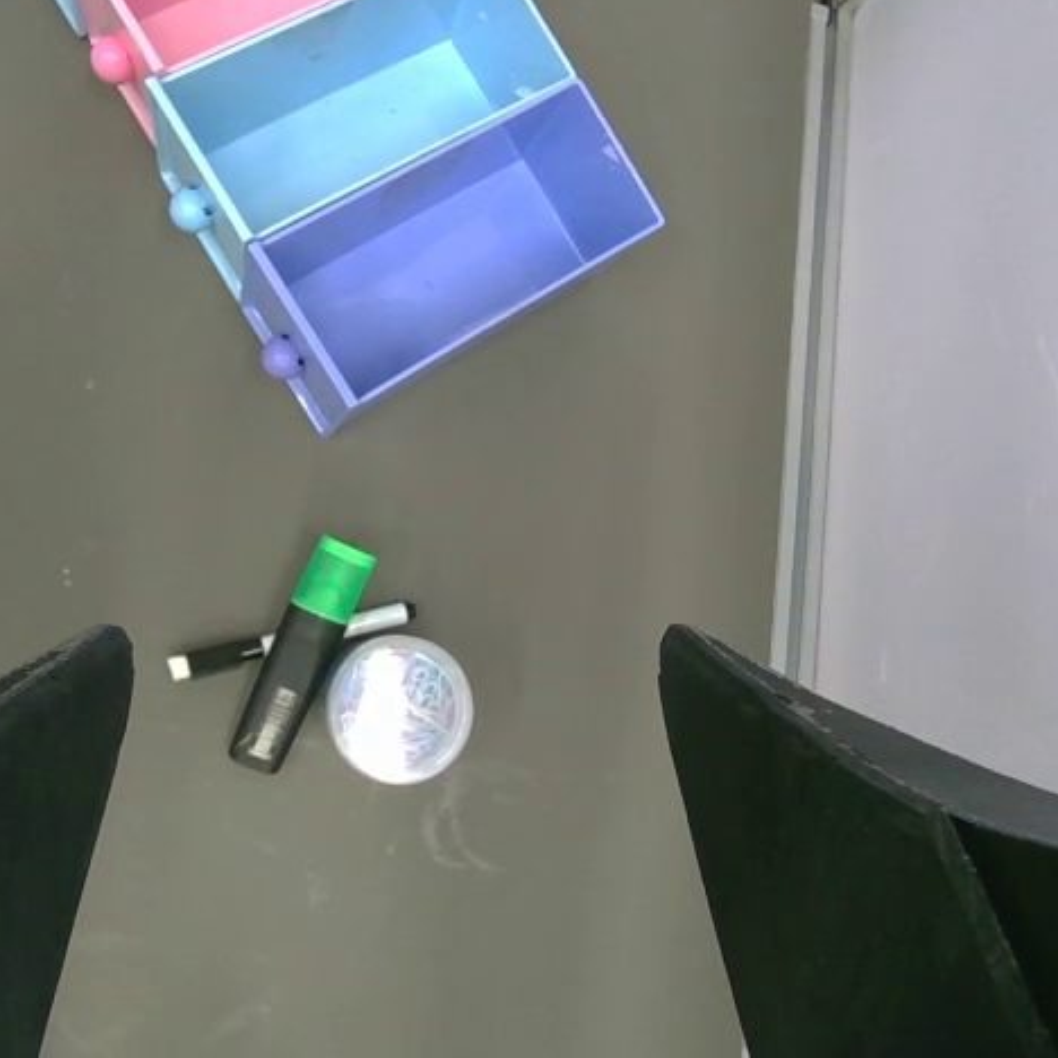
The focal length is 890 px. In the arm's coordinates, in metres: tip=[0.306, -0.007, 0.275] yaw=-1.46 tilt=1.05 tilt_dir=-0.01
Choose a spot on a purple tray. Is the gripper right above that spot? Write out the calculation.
Purple tray: pixel (383, 283)
Where the gripper would land: (283, 660)
Offset right in the picture ≈ 0.042 m
Offset up in the picture ≈ 0.178 m
Picture right, in the arm's axes = (cos(yaw), sin(yaw)) = (cos(-1.46), sin(-1.46)) = (0.111, -0.994)
Picture up, in the arm's axes = (-sin(yaw), cos(yaw)) = (0.994, 0.111)
Move = offset right × picture right + offset up × picture up = 0.042 × (0.111, -0.994) + 0.178 × (0.994, 0.111) = (0.182, -0.022) m
Goal = tip + move = (0.306, -0.007) + (0.182, -0.022) = (0.488, -0.029) m
Distance to move = √(0.182² + (-0.022)²) = 0.183 m
Lined up (within 0.02 m)? 0.183 ≥ 0.02, so no
